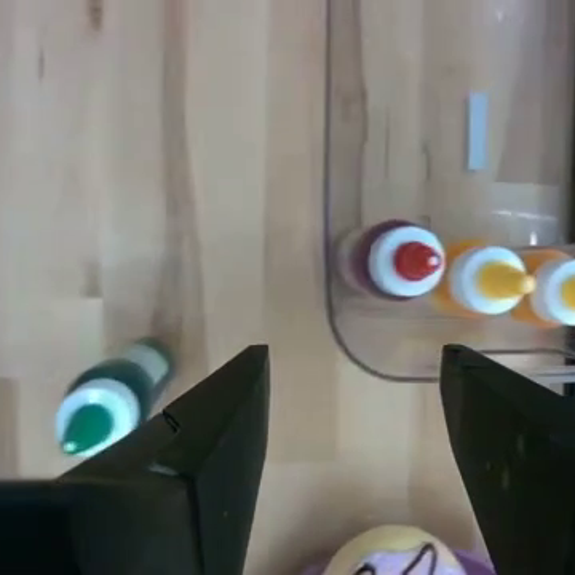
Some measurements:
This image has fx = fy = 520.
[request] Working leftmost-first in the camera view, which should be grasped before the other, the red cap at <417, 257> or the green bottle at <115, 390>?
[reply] the green bottle
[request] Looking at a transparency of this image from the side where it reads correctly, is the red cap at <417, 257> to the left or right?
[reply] right
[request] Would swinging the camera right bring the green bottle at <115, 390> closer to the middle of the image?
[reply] no
